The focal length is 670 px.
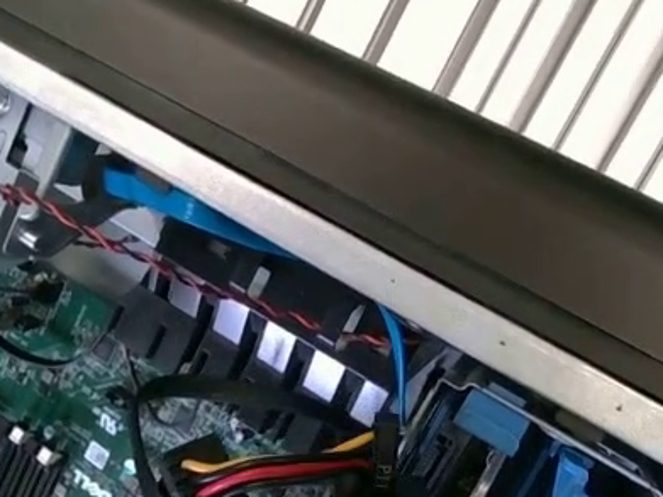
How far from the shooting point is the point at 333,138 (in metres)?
0.159

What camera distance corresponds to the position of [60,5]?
0.184 meters

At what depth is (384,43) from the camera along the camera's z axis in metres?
0.341

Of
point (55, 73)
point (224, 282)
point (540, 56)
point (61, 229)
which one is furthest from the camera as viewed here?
point (540, 56)

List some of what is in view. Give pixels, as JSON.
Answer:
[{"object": "cables", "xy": [268, 479]}]

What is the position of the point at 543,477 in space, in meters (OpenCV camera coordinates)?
(0.063, 0.068, 0.192)

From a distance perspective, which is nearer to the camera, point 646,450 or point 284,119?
point 646,450

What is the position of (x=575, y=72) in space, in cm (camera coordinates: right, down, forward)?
(11.2, -8.1, 31.5)

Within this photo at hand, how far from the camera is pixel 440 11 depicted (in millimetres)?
333

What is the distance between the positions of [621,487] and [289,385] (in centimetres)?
11.5

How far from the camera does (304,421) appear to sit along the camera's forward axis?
0.241m

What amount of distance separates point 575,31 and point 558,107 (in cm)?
3.5

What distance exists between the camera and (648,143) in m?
0.304

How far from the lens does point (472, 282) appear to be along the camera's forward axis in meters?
0.149

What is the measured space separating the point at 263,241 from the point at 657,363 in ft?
0.330

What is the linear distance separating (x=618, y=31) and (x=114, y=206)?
0.769 feet

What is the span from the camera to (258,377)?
0.807 ft

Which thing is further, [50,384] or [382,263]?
[50,384]
